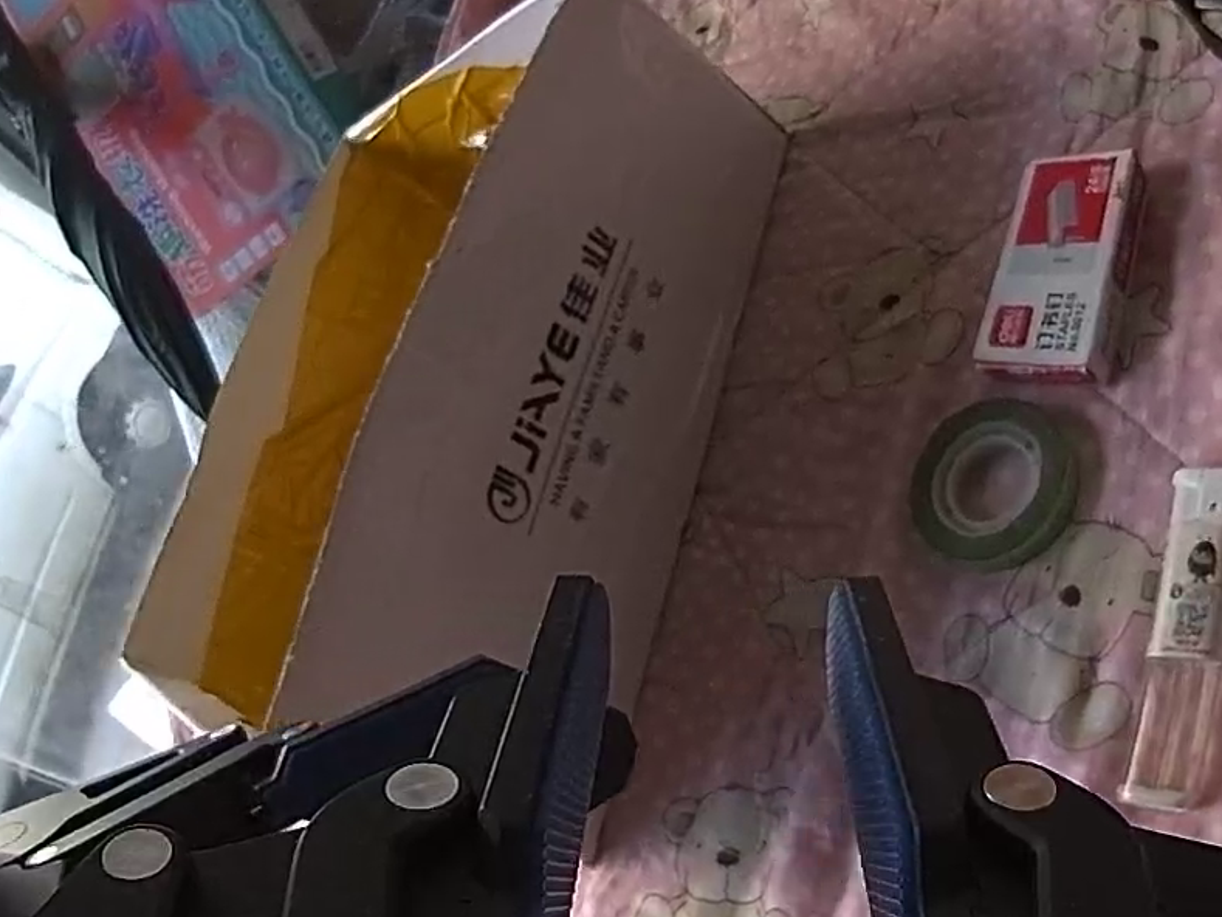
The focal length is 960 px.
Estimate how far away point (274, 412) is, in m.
0.451
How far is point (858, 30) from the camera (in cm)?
41.1
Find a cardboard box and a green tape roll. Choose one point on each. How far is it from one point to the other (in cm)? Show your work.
Cardboard box: pixel (1049, 319), depth ≈ 25.1 cm
Green tape roll: pixel (998, 474), depth ≈ 25.1 cm
Gap across the image ≈ 4.5 cm
Depth gap = 25.1 − 25.1 = 0.0 cm
Distance = √(gap across the image² + depth gap²) = √(4.5² + 0.0²) = 4.5 cm
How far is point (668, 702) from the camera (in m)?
0.301
